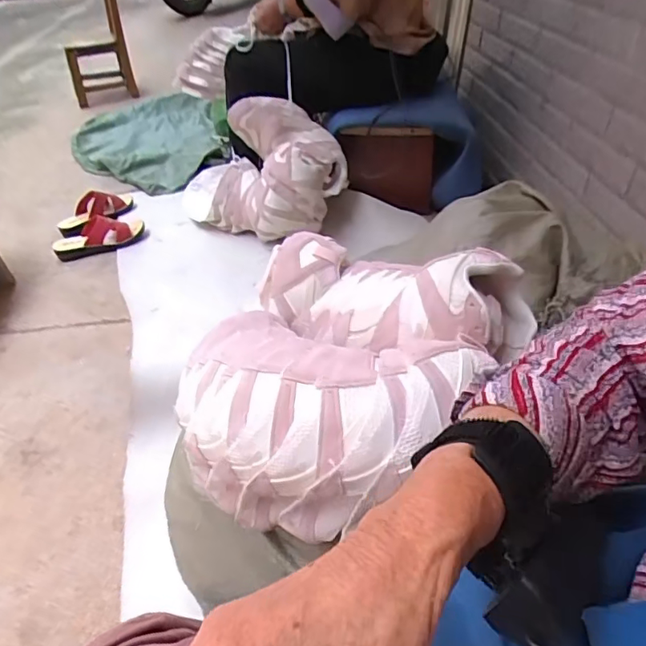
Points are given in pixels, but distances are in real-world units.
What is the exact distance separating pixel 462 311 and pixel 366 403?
0.140 m

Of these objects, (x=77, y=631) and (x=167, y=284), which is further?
(x=167, y=284)

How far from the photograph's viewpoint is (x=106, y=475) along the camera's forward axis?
34.61 inches

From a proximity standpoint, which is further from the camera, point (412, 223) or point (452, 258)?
point (412, 223)

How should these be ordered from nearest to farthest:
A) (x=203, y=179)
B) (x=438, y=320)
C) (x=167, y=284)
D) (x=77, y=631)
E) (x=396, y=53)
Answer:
(x=438, y=320), (x=77, y=631), (x=167, y=284), (x=396, y=53), (x=203, y=179)

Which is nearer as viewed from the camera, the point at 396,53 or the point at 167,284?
the point at 167,284

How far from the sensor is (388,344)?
0.527 metres

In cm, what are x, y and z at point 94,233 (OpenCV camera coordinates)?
(-64.0, -25.0, 147.5)

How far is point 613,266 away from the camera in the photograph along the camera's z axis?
732 mm

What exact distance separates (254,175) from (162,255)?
0.353m

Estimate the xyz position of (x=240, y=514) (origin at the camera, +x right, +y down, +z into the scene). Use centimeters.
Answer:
(-7.4, 17.2, 47.2)

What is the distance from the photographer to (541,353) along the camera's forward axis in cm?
29.0

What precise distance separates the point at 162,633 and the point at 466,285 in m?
0.357

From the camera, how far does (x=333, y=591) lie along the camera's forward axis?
18.2 centimetres

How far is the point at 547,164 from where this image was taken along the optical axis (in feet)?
4.265

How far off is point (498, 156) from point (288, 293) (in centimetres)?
110.6

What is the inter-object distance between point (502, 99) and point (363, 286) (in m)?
1.322

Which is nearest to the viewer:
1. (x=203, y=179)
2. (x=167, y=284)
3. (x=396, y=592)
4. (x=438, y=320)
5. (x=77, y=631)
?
(x=396, y=592)

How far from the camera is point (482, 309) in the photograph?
46.6 cm

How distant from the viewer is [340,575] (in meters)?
0.186

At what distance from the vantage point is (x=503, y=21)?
5.341 ft

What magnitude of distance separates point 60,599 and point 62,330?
0.640 meters

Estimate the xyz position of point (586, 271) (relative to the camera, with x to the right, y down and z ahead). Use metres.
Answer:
(0.362, -0.071, 0.725)
